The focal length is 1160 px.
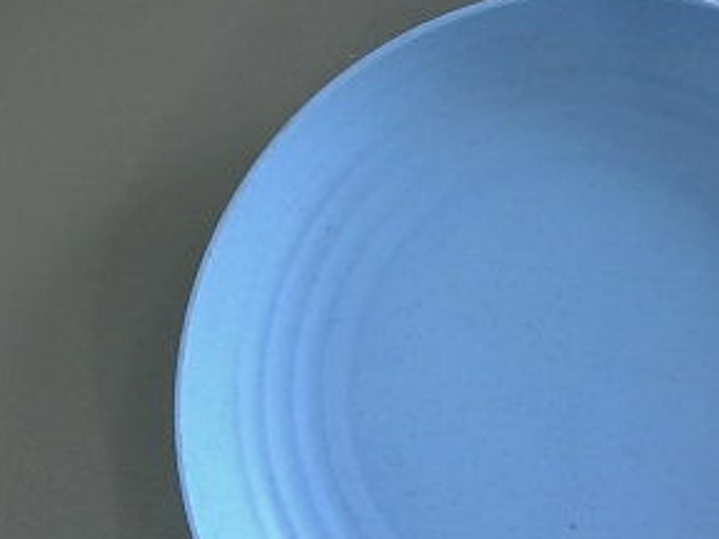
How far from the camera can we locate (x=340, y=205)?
0.325m

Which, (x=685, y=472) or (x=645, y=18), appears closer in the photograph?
(x=645, y=18)

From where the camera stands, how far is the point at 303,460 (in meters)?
0.332

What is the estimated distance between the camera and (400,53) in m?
0.308

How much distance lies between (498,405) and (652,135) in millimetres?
88

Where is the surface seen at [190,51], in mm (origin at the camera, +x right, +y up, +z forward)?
(-49, 63, 330)

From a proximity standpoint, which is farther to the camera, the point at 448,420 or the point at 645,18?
the point at 448,420

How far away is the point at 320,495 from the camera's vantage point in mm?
333

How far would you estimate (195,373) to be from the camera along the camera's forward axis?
31.8 cm

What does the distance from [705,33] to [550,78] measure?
1.70 inches

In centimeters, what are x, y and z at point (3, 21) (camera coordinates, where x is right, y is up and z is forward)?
(-10.3, 7.1, 32.8)

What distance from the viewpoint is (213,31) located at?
33.0 centimetres

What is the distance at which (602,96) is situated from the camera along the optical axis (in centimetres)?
32.4

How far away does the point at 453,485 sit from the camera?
33.6cm

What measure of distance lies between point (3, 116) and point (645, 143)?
0.184 meters

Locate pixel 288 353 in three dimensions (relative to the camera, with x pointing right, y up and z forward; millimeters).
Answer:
(-20, -23, 328)

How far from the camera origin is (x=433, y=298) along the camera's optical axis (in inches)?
13.09

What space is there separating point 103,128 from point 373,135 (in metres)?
0.079

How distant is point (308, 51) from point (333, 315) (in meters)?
0.076

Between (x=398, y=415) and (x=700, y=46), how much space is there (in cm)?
13.3

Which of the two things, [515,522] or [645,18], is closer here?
[645,18]
